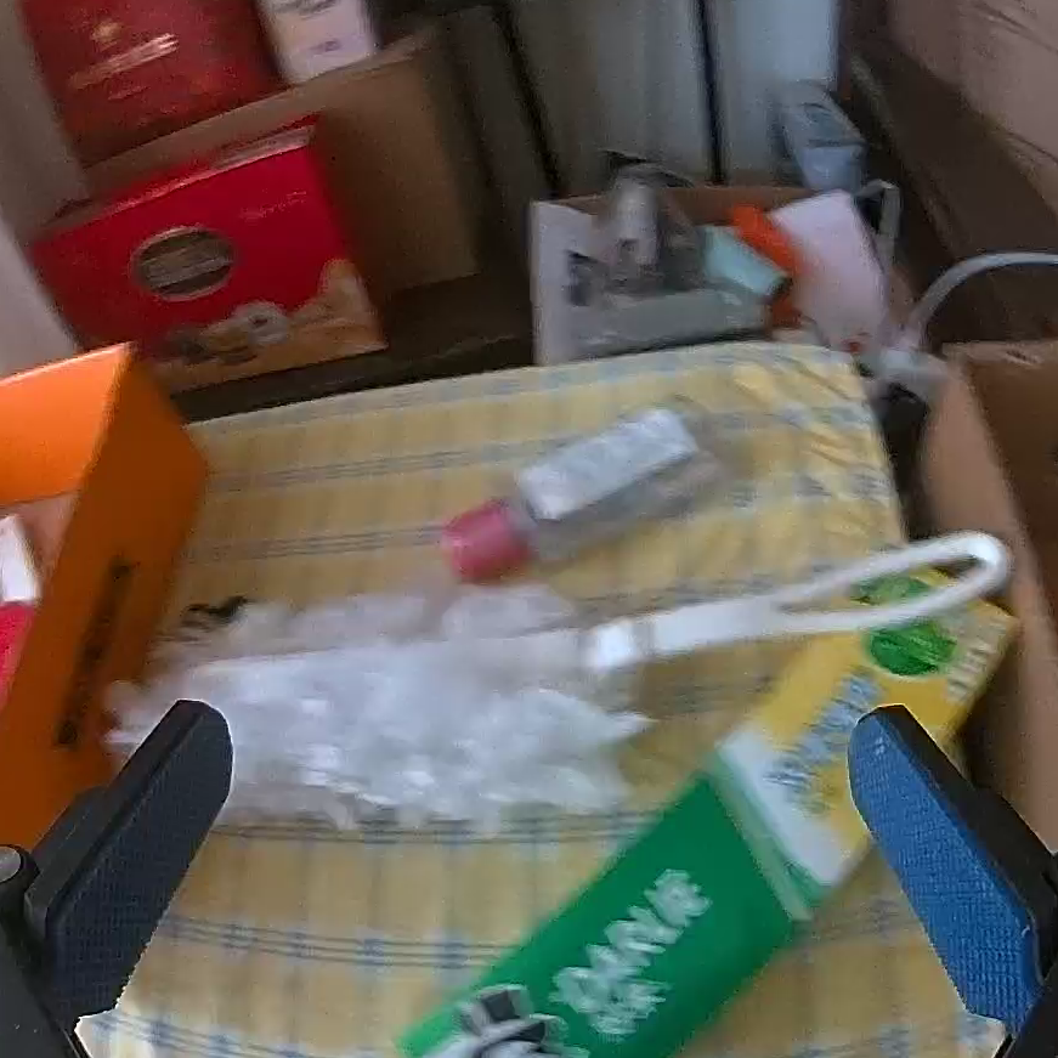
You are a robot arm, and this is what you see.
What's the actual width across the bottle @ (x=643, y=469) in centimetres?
4.2
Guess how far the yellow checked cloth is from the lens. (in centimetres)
22.8
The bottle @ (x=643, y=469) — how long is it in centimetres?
12.1
